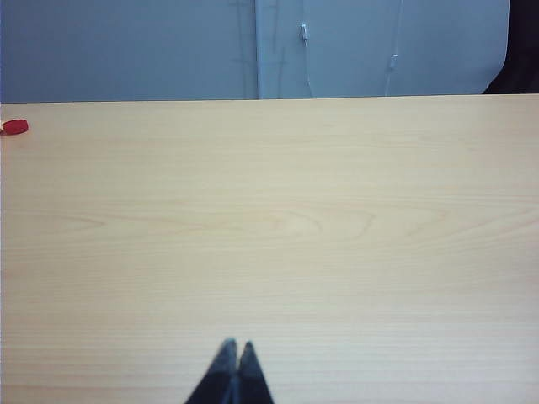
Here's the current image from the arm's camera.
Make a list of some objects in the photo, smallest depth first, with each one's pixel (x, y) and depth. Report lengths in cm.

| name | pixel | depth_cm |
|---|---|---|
| red bottle cap | [14, 126] | 57.4 |
| black chair | [519, 73] | 144.9 |

